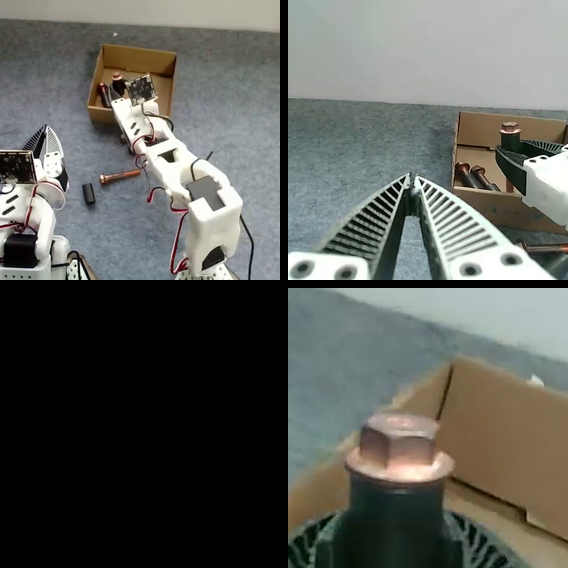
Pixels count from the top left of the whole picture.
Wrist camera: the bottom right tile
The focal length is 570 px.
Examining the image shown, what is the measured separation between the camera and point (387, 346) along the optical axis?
338 millimetres

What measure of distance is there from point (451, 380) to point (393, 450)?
136 millimetres

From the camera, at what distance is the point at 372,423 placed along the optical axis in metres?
0.104

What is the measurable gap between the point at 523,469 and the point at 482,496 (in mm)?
26

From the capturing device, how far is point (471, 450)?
0.235 metres

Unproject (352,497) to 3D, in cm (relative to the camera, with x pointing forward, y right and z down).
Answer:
(10.8, -1.4, 1.3)

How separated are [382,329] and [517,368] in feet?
0.289

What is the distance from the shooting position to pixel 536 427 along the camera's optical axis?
0.218 meters

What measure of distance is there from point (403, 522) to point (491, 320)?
26.5 centimetres

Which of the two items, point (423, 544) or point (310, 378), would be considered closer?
point (423, 544)

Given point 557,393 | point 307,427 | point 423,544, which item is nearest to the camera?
point 423,544

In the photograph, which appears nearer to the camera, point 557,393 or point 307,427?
point 557,393

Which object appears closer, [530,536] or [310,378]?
[530,536]

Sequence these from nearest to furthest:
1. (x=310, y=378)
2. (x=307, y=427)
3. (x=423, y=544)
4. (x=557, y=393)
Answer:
(x=423, y=544), (x=557, y=393), (x=307, y=427), (x=310, y=378)

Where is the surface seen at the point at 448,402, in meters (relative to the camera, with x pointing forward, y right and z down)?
(0.237, 0.009, -0.011)

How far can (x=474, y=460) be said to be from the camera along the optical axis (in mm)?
236

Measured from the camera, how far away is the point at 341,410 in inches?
11.27

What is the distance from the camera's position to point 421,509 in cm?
10.3

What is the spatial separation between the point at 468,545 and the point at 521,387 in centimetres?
11.9

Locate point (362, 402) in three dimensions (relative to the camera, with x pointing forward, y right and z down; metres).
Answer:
(0.293, -0.034, -0.013)

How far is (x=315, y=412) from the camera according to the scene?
28.5cm

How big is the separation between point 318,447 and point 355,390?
49mm

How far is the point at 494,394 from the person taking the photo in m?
0.224
